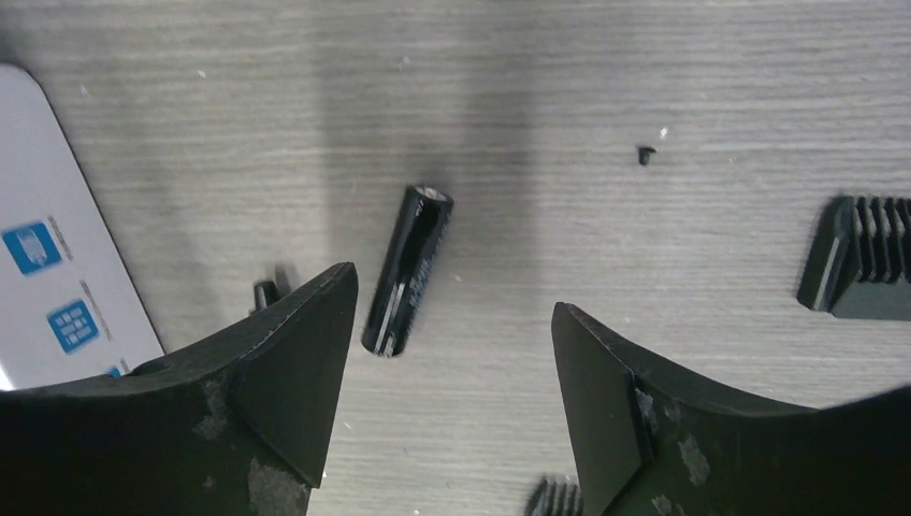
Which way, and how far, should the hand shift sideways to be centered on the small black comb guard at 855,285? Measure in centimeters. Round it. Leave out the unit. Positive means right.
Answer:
15
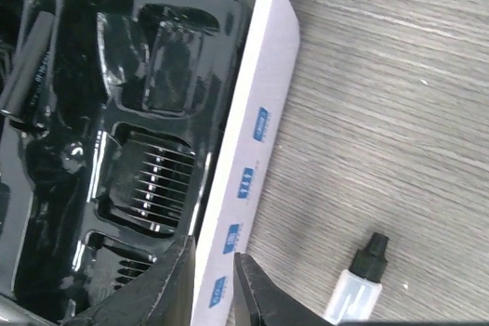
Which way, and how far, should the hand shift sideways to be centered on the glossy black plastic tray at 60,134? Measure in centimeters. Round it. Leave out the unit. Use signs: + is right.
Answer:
-9
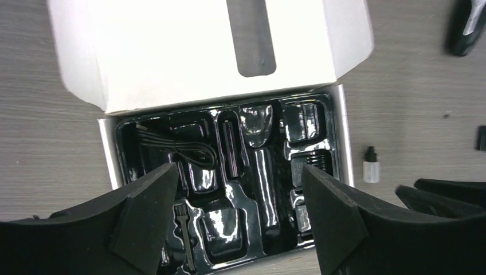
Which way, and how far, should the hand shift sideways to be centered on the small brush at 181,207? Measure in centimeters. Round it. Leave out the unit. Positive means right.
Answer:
-7
